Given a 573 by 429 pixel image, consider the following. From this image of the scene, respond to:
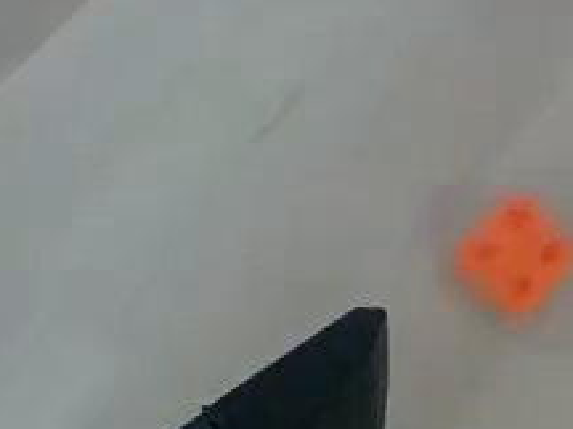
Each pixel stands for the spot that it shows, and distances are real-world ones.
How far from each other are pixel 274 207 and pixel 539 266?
9.2cm

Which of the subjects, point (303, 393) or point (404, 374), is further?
point (404, 374)

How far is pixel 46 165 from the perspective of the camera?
0.301 m

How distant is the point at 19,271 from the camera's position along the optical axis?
297 millimetres

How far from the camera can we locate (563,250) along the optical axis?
10.88 inches

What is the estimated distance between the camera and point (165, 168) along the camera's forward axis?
0.300 m

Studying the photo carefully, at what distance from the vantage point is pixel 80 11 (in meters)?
0.307

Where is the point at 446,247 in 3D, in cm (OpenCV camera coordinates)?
(5.6, 1.2, 29.6)

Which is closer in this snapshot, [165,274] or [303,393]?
[303,393]

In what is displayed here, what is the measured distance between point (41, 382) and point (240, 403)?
0.226 meters

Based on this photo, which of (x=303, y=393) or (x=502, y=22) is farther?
(x=502, y=22)

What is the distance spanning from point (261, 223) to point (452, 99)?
8.0 cm

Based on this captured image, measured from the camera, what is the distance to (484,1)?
30.7cm

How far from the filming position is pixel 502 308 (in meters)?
0.282

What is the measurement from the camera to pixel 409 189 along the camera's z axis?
298mm

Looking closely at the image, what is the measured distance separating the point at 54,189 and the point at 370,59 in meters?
0.114

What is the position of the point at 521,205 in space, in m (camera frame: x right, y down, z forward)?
(0.078, -0.003, 0.277)

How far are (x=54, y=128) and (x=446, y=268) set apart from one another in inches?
5.46

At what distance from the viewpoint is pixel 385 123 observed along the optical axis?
0.988 feet

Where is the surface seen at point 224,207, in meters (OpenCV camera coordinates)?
(-0.019, -0.002, 0.299)
